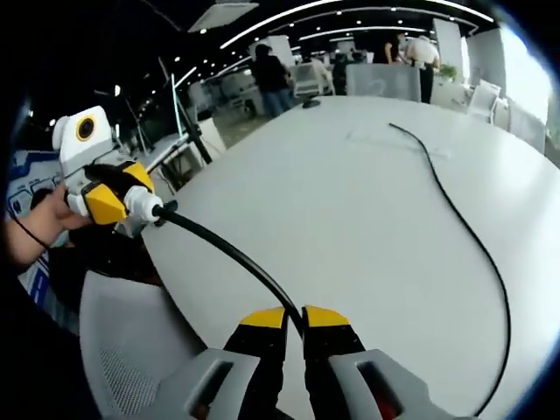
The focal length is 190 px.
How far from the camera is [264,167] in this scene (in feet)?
1.60

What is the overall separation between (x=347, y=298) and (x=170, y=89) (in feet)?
2.49

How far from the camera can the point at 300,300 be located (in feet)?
0.73

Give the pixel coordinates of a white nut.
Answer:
(144, 207)

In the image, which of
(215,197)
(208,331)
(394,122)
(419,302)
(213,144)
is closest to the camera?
(419,302)

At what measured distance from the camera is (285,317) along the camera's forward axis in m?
0.09

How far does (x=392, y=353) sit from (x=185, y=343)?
0.967 feet

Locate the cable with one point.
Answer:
(237, 255)

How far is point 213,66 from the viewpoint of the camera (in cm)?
362.8

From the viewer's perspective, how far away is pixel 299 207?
341 mm

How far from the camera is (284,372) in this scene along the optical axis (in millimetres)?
159

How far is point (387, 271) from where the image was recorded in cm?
21.1

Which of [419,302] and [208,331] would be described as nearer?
[419,302]

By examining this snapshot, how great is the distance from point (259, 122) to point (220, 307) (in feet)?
12.28

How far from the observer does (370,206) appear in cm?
29.5

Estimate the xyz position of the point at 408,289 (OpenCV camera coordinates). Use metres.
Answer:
(0.150, 0.090, 0.184)

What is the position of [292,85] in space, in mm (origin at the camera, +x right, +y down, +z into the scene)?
(71, -2127, 2445)

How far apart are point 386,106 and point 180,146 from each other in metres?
0.88

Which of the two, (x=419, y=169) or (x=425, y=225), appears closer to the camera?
(x=425, y=225)
